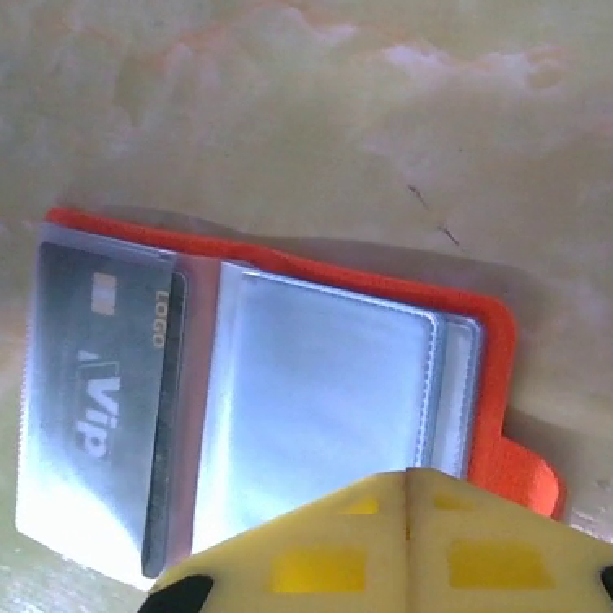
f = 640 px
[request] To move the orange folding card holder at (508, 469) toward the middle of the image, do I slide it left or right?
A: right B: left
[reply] B: left
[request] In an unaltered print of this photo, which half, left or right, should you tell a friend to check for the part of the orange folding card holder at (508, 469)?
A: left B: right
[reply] B: right
